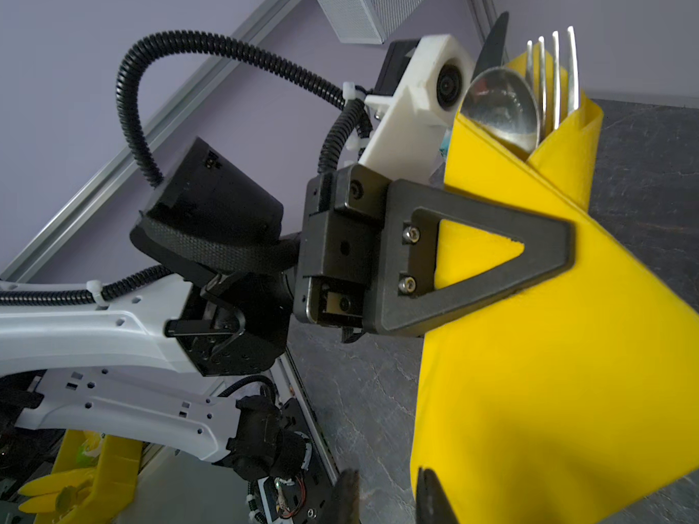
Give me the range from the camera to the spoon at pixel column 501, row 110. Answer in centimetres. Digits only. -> 13.7
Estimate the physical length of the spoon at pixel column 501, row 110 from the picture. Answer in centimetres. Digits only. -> 3.1
